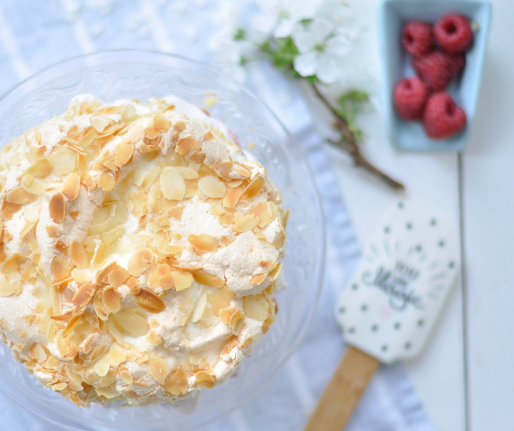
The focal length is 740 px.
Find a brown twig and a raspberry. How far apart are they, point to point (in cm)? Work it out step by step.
Brown twig: pixel (354, 145), depth ≈ 40.6 cm
Raspberry: pixel (438, 68), depth ≈ 40.4 cm
Difference across the image ≈ 6.2 cm
Depth difference = 40.6 - 40.4 = 0.2 cm
Total distance = √(difference across the image² + depth difference²) = √(6.2² + 0.2²) = 6.2 cm
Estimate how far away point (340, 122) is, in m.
0.407
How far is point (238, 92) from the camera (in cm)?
37.4
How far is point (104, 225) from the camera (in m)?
0.309
